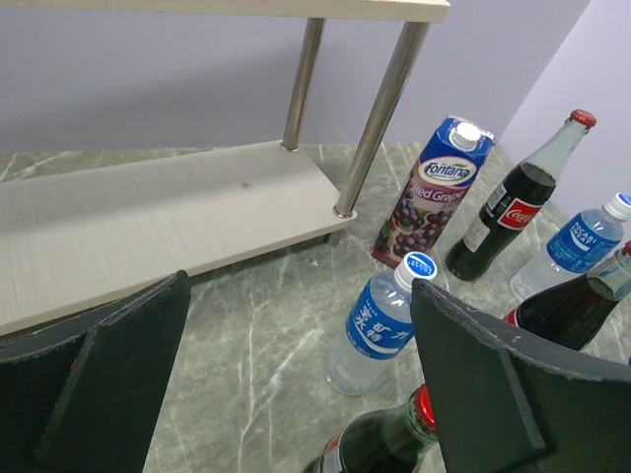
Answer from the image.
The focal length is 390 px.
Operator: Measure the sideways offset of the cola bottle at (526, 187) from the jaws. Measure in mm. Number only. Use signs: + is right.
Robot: 273
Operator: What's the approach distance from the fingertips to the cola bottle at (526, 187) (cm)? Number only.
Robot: 28.3
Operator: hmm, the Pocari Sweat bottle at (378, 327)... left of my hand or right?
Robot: right
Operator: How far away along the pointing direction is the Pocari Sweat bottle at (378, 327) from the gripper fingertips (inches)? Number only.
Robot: 3.1
